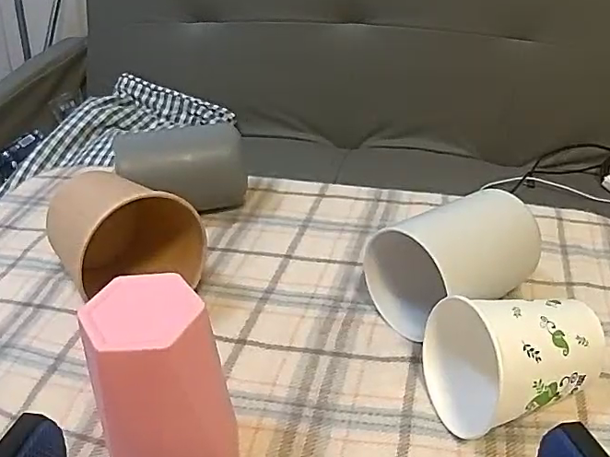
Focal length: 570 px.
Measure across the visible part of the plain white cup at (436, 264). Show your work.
Physical size: about 11.7 cm
Edges: (372, 301), (530, 212)
Apparent size = sqrt((530 - 372)^2 + (301 - 212)^2) = 181 px
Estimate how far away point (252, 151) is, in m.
1.025
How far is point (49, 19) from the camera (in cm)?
118.5
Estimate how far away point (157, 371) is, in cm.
20.5
